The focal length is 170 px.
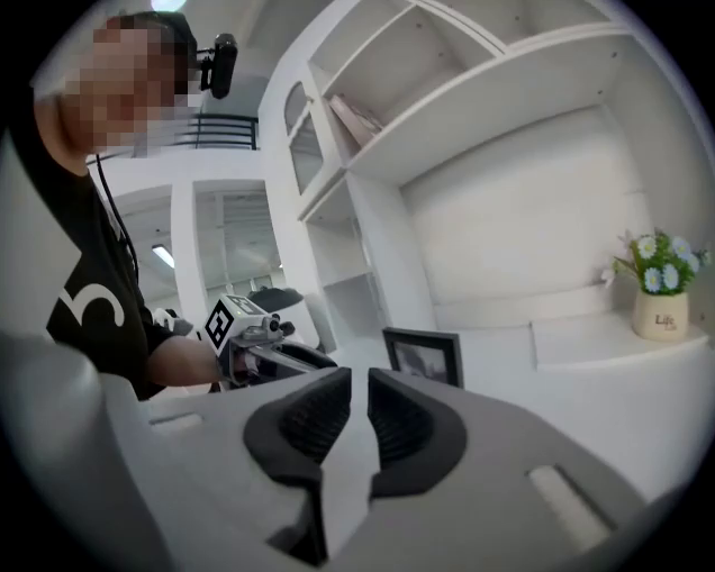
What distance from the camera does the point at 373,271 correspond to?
1.307 feet

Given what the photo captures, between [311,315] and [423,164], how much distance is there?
3.915ft

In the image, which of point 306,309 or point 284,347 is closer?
point 284,347

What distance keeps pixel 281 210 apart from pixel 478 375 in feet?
5.428

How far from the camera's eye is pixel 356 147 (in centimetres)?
39.7

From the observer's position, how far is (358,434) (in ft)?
0.749

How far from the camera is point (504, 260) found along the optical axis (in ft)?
1.240

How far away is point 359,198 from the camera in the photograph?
1.285 ft

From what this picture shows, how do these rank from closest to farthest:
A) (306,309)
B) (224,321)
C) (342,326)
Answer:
(224,321) → (342,326) → (306,309)

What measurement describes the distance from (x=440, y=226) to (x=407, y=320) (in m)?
0.314

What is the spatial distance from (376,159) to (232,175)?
75.94 inches

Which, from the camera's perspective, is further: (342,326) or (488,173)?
(342,326)

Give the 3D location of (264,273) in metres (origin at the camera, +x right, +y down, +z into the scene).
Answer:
(-2.055, -0.271, 3.489)

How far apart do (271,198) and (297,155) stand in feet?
4.122

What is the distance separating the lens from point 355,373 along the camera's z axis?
423mm

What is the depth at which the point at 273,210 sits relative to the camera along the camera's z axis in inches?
59.62

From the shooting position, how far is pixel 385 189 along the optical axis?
1.547 ft

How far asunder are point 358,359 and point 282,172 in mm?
1518

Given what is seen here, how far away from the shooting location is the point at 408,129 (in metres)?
0.270

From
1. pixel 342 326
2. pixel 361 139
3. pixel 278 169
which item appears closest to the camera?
pixel 361 139

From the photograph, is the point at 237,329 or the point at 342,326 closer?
the point at 237,329

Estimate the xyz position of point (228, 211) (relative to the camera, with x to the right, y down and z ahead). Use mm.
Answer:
(-1910, -1097, 2044)

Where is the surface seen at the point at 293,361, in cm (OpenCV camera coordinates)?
(-7.6, 9.0, 18.6)
